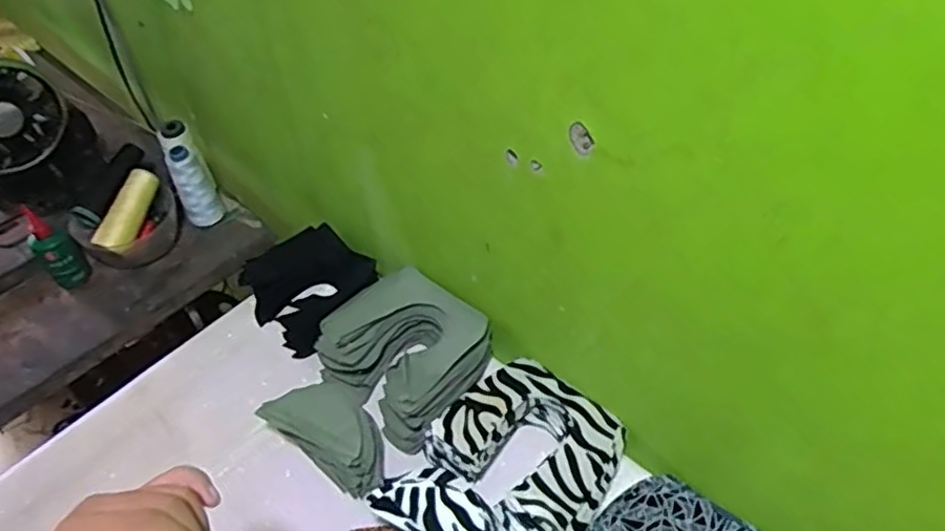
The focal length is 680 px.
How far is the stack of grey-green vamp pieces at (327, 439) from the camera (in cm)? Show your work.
Endpoints: (277, 397), (378, 486)
True span ≈ 12.8 cm
Span in the image = √((378 - 277)² + (486 - 397)²) = 135 px
Depth = focal length · true span / span in the image = 680 · 12.8 / 135 = 64.5 cm
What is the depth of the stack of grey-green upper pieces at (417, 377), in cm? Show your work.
Endpoints: (485, 315), (385, 436)
True span ≈ 16.3 cm
Span in the image = √((485 - 385)² + (436 - 315)²) = 157 px
Depth = focal length · true span / span in the image = 680 · 16.3 / 157 = 70.6 cm
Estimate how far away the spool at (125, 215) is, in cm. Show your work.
Endpoints: (153, 172), (107, 250)
True span ≈ 11.1 cm
Span in the image = √((153 - 107)² + (250 - 172)²) = 91 px
Depth = focal length · true span / span in the image = 680 · 11.1 / 91 = 82.9 cm
